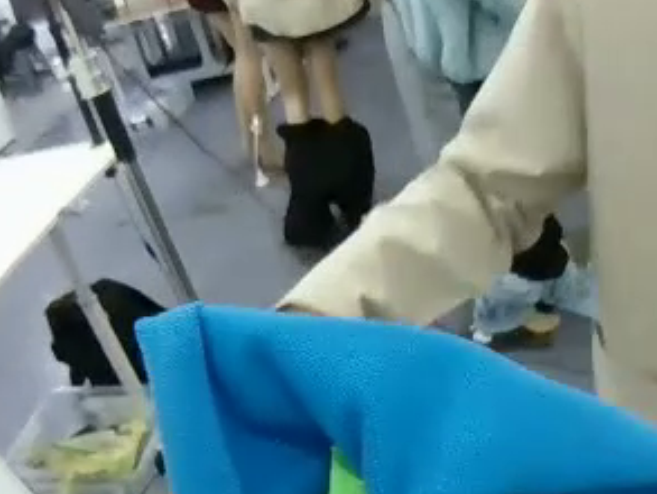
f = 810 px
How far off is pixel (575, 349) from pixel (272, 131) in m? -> Approximately 1.83 m
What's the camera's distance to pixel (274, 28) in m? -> Approximately 2.71 m
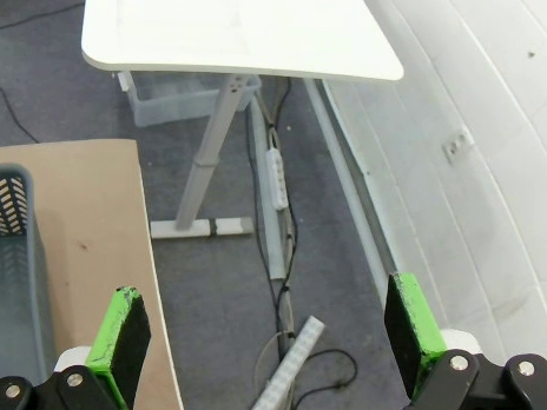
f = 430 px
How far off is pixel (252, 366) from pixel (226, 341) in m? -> Approximately 0.12 m
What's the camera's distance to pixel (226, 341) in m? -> Approximately 1.34 m
